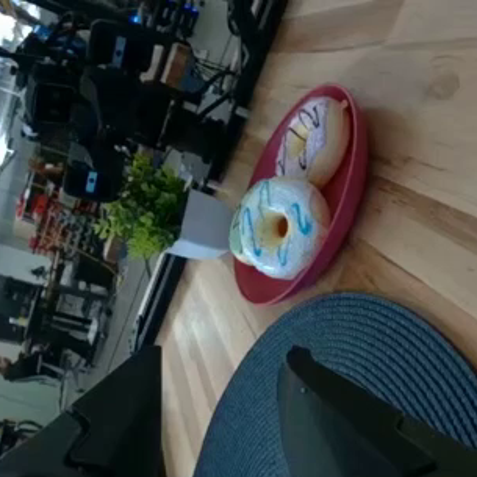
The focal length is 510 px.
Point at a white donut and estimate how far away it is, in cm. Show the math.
Position in the image: (283, 213)
Edges: (276, 277), (288, 178)
Apparent size = sqrt((288 - 276)**2 + (277 - 178)**2) = 100 px
Real size ~ 7.7 cm
Depth = focal length * real size / apparent size = 510 * 7.7 / 100 = 39.3 cm
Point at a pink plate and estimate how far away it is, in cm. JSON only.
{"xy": [266, 290], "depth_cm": 45.0}
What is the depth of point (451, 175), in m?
0.296
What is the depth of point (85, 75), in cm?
49.0
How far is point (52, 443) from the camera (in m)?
0.064
